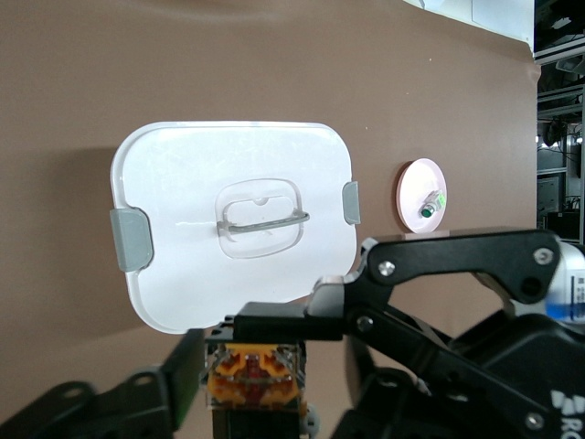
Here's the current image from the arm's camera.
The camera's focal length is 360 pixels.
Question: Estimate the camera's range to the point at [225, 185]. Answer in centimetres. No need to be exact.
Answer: About 43 cm

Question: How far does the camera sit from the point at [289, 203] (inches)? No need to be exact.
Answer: About 19 in

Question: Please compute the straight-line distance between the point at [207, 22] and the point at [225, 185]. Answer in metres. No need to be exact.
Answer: About 0.31 m

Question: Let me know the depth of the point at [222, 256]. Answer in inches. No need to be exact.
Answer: About 17 in

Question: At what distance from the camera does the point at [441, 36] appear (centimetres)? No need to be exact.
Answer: About 91 cm

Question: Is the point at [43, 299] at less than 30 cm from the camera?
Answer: No

